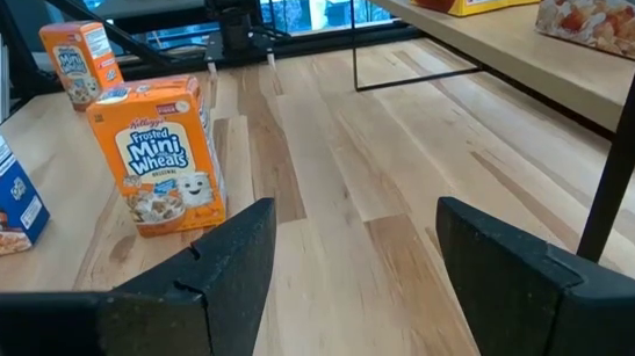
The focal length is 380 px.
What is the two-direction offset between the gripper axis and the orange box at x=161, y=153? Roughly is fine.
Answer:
Move the gripper 5 inches left and 2 inches down.
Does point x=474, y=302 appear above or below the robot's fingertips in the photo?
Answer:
Point x=474, y=302 appears below the robot's fingertips in the photo.
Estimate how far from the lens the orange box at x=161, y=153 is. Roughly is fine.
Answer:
Roughly 11 inches from the viewpoint.
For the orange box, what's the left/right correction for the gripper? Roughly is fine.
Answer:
About 5 inches left.
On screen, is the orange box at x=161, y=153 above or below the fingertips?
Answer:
In the picture, the orange box at x=161, y=153 is above the fingertips.
